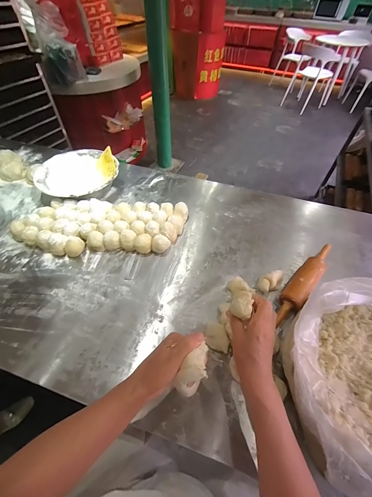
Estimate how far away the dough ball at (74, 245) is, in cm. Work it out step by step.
Opposite edges: (74, 236), (74, 257)
Actual size ≈ 6.2 cm
Apparent size = 257 − 236 = 21 px
Focal length ≈ 220 px
Distance = focal length × actual size ÷ apparent size = 220 × 6.2 ÷ 21 = 65.0 cm
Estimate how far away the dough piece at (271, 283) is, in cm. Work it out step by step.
Opposite edges: (257, 287), (283, 274)
Actual size ≈ 7.9 cm
Apparent size = √((283 − 257)² + (287 − 274)²) = 29 px
Distance = focal length × actual size ÷ apparent size = 220 × 7.9 ÷ 29 = 59.9 cm
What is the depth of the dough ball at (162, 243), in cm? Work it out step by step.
Opposite edges: (160, 233), (160, 253)
Actual size ≈ 5.9 cm
Apparent size = 253 − 233 = 20 px
Distance = focal length × actual size ÷ apparent size = 220 × 5.9 ÷ 20 = 64.9 cm
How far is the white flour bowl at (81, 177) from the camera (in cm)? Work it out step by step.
Opposite edges: (33, 174), (118, 174)
Actual size ≈ 30.8 cm
Apparent size = 118 − 33 = 85 px
Distance = focal length × actual size ÷ apparent size = 220 × 30.8 ÷ 85 = 79.7 cm
